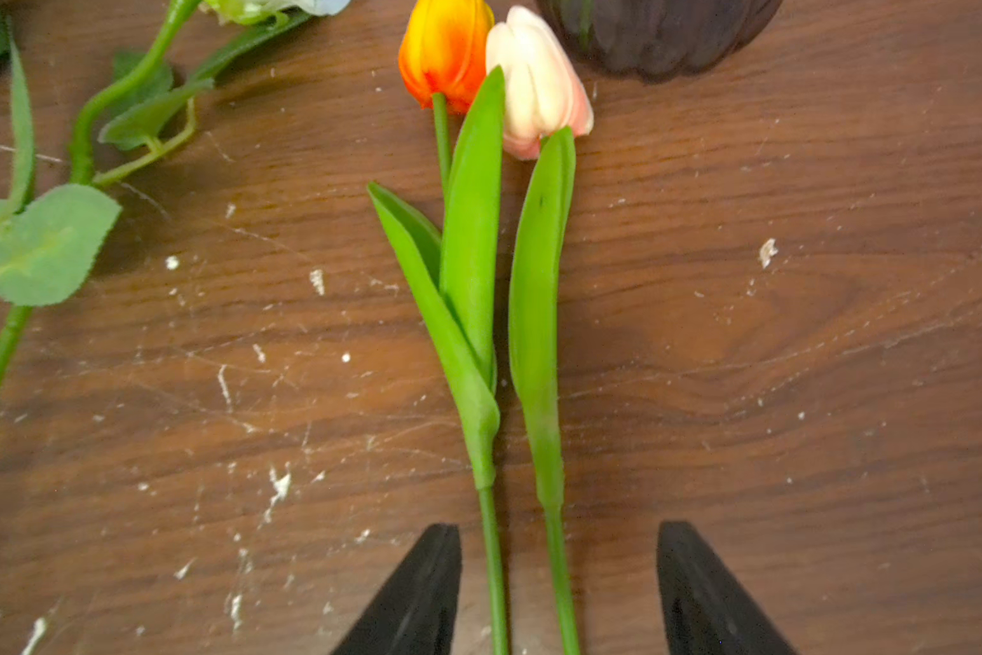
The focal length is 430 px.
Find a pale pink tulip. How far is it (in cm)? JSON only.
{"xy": [538, 79], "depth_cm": 14.8}
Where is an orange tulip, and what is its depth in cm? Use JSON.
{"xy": [445, 41], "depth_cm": 16.0}
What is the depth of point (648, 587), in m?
0.141
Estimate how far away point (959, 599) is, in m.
0.137
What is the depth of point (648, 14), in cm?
14.4
